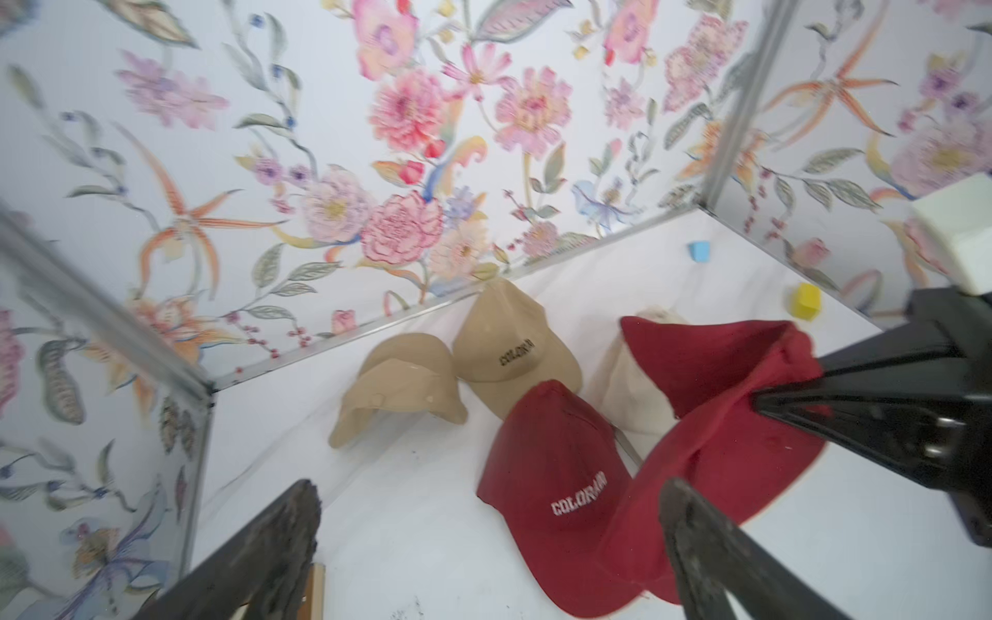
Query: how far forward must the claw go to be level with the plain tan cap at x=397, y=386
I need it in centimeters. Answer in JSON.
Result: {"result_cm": 31.4}
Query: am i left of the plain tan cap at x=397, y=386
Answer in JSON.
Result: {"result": false}
